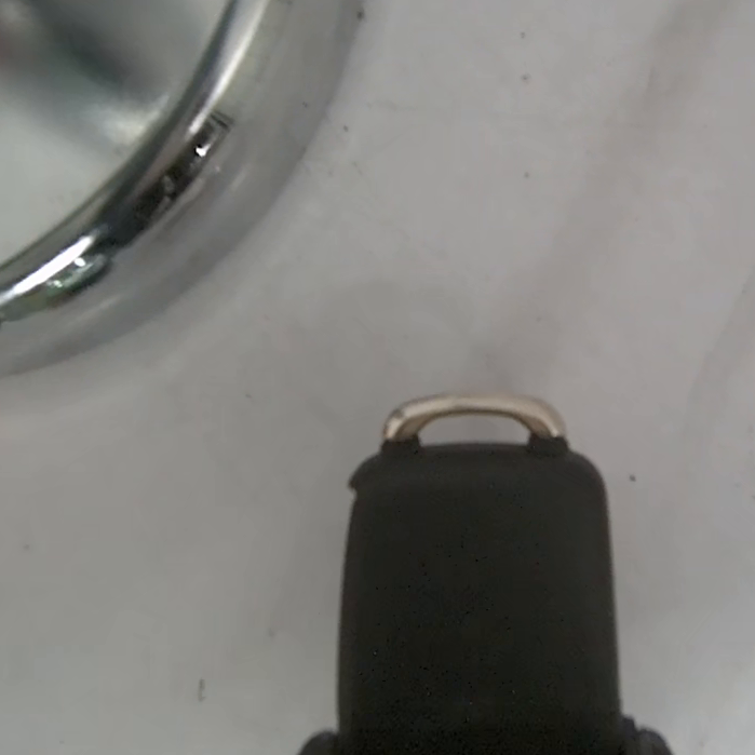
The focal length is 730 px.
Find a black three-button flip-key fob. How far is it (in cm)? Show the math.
Pixel: (481, 681)
Endpoints: (338, 702), (619, 702)
Size in the image = 619 - 338 = 281 px
Actual size ≈ 3.2 cm
Depth = focal length × actual size / size in the image = 730 × 3.2 / 281 = 8.3 cm
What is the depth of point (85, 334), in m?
0.12
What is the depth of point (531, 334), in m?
0.12
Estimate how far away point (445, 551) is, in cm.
8.3
